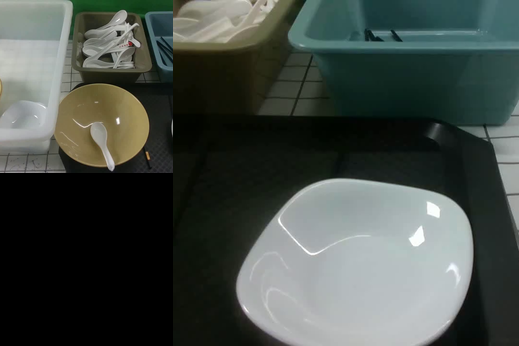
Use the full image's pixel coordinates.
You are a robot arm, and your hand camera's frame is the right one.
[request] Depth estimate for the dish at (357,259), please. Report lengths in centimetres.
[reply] 29.1 centimetres or so.
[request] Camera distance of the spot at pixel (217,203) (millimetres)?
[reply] I'd estimate 357 millimetres.
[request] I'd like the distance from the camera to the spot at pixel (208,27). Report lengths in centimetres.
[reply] Somewhere near 55.8 centimetres.
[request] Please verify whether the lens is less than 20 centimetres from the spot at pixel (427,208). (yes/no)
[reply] no
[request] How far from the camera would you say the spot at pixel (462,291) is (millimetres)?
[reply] 236 millimetres from the camera.
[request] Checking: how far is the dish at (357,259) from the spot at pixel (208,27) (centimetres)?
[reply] Roughly 39.4 centimetres in a straight line.
